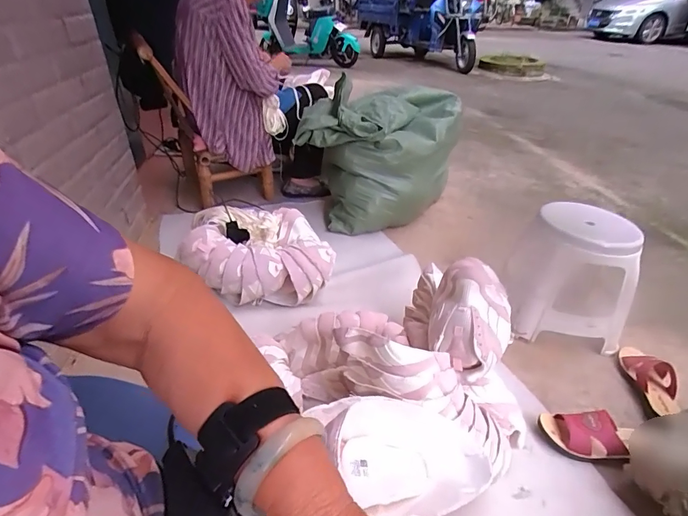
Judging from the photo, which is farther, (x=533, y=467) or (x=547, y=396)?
(x=547, y=396)

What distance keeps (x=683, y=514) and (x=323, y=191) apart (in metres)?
1.477

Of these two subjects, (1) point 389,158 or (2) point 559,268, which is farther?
(1) point 389,158

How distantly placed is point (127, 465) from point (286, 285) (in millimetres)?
791

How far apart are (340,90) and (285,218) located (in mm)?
470

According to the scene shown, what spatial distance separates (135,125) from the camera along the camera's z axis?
4.859 feet

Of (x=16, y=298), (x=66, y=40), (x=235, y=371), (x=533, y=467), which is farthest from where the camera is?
(x=66, y=40)

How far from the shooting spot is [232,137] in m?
1.424

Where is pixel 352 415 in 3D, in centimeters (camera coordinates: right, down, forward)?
(1.2, 21.0, 54.9)

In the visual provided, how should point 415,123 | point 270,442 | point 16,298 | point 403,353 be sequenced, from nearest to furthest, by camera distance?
point 16,298 → point 270,442 → point 403,353 → point 415,123

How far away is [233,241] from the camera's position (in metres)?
1.153

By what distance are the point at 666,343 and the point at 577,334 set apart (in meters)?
0.313

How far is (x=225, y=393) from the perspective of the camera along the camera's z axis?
25.8 cm

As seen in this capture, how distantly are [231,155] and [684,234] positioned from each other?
178.3 centimetres

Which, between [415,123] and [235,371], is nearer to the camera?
[235,371]

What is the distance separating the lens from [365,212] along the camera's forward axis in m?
1.452

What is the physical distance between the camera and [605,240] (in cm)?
96.3

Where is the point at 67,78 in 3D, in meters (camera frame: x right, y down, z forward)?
(-0.665, -0.432, 0.993)

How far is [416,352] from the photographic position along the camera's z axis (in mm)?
684

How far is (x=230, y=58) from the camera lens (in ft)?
4.272

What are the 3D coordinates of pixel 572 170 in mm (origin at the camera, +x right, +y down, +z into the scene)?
(1219, -465, 2175)

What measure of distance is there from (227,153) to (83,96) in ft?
1.566

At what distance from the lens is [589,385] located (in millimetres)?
978
